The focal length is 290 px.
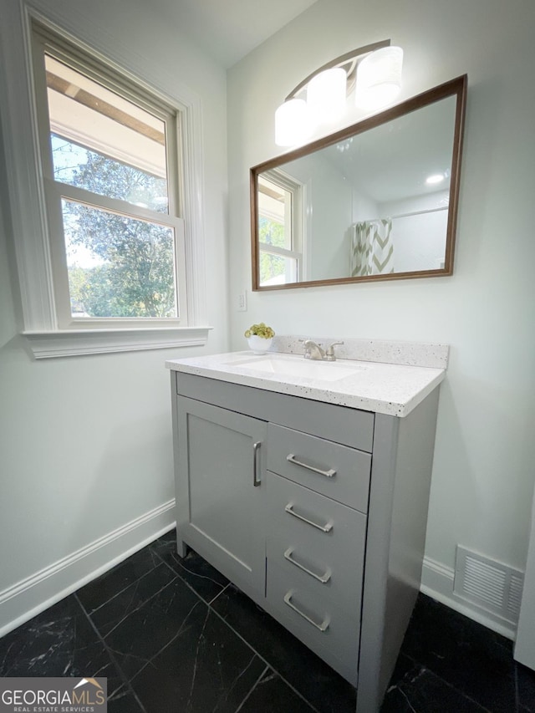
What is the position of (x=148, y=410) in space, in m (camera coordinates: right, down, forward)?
(-0.59, 0.27, 1.43)

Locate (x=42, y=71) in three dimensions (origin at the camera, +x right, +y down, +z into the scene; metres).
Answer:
(-0.82, -1.03, 1.05)

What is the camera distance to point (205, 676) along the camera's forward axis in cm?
89

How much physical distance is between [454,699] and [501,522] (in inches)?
20.9

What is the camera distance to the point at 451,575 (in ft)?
3.68

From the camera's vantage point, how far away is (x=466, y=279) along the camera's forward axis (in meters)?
1.01

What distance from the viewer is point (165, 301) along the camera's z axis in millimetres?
1499

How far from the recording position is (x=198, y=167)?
150 centimetres

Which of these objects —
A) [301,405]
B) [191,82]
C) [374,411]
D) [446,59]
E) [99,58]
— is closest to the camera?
[374,411]

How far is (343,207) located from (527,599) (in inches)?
59.6

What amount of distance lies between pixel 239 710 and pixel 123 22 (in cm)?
244

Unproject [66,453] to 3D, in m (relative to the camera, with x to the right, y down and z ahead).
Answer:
(-0.80, 0.39, 1.15)

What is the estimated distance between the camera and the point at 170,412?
59.8 inches

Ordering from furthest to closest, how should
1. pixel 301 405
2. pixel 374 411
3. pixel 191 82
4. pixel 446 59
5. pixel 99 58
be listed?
1. pixel 191 82
2. pixel 99 58
3. pixel 446 59
4. pixel 301 405
5. pixel 374 411

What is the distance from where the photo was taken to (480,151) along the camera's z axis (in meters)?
0.95

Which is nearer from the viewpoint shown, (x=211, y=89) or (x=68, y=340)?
(x=68, y=340)

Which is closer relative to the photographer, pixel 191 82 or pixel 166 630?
pixel 166 630

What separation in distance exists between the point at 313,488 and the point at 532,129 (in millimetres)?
1242

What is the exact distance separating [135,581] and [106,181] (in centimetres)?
170

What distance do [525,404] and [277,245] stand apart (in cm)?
121

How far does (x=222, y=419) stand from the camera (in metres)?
1.02

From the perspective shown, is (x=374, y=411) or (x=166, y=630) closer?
(x=374, y=411)

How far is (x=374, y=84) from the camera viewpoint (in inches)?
40.6
